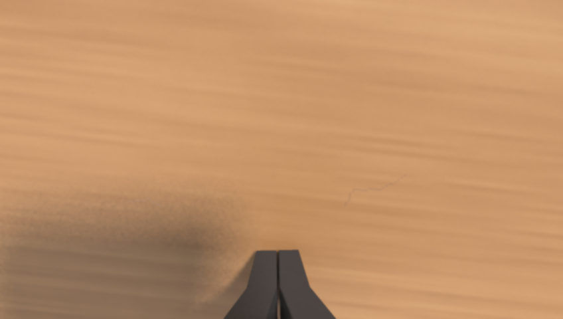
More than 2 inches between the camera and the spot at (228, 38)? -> yes
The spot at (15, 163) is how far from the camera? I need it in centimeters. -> I'd estimate 12.4 centimeters.
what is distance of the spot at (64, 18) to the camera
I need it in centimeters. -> 10.8 centimeters, roughly.
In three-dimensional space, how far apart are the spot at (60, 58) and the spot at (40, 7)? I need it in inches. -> The distance is about 0.5 inches.
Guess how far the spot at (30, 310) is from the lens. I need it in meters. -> Looks like 0.143 meters.
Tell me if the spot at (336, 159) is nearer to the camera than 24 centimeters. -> yes
